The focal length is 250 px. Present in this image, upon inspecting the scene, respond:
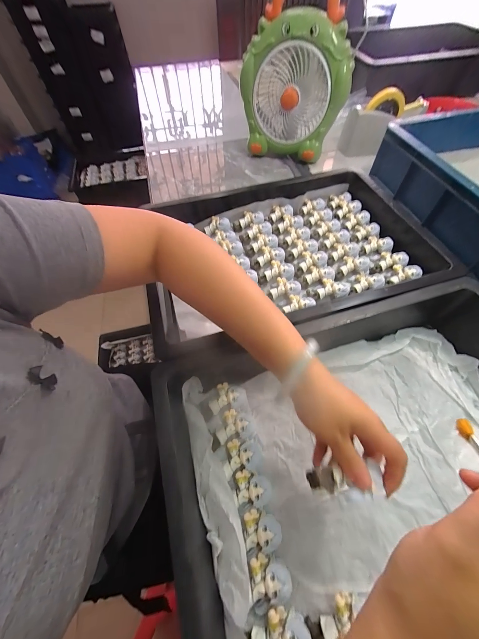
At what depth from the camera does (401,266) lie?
40.7cm

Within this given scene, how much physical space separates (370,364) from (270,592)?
28.0cm

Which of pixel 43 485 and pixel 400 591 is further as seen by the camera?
pixel 43 485

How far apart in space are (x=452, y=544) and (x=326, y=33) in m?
0.80

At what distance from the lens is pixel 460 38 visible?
999 mm

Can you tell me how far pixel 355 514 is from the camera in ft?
0.88

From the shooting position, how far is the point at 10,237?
17.9 cm

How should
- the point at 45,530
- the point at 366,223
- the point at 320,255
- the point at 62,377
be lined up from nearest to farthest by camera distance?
the point at 45,530 → the point at 62,377 → the point at 320,255 → the point at 366,223

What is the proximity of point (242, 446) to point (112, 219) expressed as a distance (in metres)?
0.29

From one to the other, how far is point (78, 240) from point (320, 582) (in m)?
0.39

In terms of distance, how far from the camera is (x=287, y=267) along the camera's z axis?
406 mm

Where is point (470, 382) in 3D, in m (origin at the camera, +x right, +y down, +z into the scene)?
(0.323, 0.088, 0.345)

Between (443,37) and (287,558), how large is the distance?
5.808 ft

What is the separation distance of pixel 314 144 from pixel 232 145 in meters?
0.29

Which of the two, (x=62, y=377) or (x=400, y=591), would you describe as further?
(x=62, y=377)

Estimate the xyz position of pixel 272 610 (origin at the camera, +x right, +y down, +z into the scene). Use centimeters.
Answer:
(3.0, 26.1, 22.1)

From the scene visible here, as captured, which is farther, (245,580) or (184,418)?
(184,418)

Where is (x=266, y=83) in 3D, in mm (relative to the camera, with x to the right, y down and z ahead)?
(65, -570, 594)

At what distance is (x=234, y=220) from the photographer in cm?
50.0

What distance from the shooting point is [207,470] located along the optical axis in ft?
0.86

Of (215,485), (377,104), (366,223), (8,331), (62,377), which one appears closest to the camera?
(8,331)

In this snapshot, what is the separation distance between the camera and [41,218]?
0.20 metres

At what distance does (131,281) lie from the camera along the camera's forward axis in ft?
0.89
